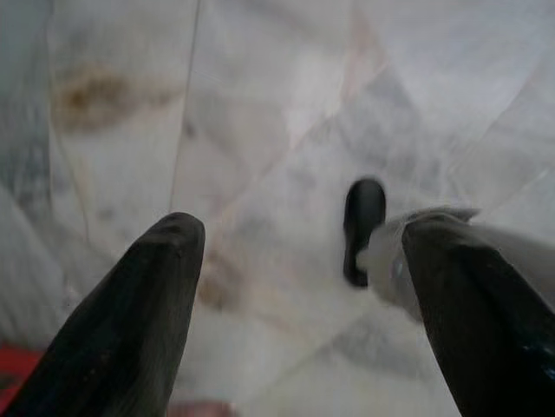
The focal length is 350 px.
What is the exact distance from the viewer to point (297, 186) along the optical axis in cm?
63.0

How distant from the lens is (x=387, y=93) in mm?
603

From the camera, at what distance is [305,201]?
0.631m

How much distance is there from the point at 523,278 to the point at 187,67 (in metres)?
0.662

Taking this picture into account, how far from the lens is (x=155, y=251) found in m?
0.072

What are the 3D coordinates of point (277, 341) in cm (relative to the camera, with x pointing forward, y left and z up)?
(66.1, 0.2, -25.0)

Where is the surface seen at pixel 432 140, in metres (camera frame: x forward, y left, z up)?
(0.604, -0.267, 0.120)

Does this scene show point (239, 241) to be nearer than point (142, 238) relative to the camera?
No

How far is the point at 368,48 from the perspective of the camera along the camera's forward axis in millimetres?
600

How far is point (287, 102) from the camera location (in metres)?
0.618

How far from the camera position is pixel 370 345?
0.648 m

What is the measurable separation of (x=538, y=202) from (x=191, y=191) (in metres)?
0.617

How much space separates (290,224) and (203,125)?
0.790 feet

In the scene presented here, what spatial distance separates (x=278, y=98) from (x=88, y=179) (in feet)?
1.286

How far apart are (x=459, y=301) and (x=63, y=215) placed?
0.756 metres

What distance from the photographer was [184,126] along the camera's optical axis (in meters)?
0.639

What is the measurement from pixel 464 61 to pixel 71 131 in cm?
72.1

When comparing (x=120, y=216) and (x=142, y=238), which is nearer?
(x=142, y=238)

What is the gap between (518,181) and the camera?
60.1cm

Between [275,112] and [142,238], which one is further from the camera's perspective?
[275,112]

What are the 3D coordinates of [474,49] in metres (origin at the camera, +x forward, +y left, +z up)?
(0.587, -0.333, 0.271)
